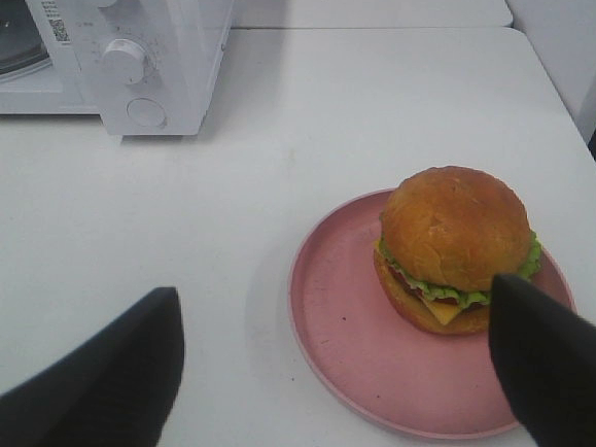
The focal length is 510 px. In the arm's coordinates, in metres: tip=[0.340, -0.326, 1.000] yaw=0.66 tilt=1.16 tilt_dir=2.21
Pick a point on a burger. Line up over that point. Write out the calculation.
Burger: at (455, 246)
Where the gripper would land: below the image
Error right in the image ≈ 0.090 m
Error up in the image ≈ 0.152 m
Image right, in the arm's axes = (cos(yaw), sin(yaw)) = (cos(0.66), sin(0.66)) = (0.790, 0.613)
Image up, in the arm's axes = (-sin(yaw), cos(yaw)) = (-0.613, 0.790)
Move = error right × image right + error up × image up = 0.090 × (0.790, 0.613) + 0.152 × (-0.613, 0.790) = (-0.022, 0.175) m
Target = tip + move = (0.340, -0.326) + (-0.022, 0.175) = (0.318, -0.151) m
Length of the move = √((-0.022)² + 0.175²) = 0.176 m
Already lined up (within 0.02 m)? 0.176 ≥ 0.02, so no
